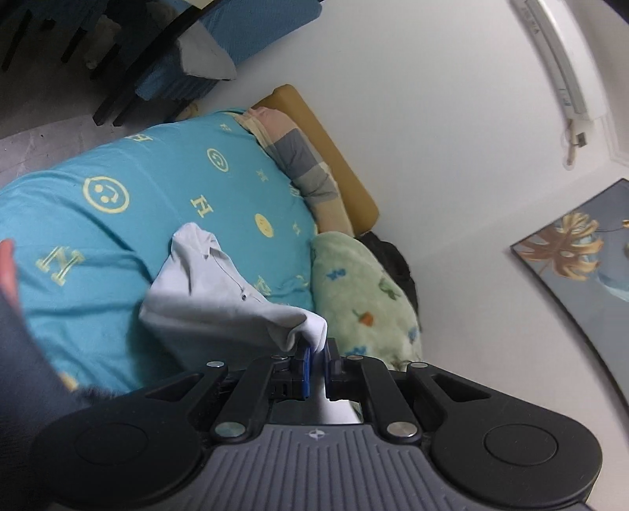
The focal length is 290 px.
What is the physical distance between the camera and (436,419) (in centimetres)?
6.7

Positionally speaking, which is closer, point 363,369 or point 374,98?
point 363,369

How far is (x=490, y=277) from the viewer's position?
1.22 m

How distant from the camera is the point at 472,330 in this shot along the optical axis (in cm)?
106.6

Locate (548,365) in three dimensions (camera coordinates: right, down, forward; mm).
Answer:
(780, 311, 728)

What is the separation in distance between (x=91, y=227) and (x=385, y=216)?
145.1 centimetres

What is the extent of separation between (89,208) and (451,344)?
122.1 cm

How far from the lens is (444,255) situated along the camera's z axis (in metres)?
1.56

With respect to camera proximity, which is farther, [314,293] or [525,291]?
[525,291]

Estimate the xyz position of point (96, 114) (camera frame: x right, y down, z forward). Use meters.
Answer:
(-0.827, -0.594, 0.728)

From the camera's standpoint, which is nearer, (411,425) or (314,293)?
(411,425)

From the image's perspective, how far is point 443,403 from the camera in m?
0.07

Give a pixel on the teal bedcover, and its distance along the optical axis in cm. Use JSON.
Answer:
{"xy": [118, 243], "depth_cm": 31.9}

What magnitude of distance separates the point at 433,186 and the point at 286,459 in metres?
1.60

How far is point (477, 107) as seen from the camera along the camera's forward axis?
1182 mm

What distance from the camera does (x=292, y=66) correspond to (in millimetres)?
1174

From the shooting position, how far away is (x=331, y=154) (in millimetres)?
1311

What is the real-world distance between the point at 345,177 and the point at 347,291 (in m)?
0.79

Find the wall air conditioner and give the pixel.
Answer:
(559, 58)
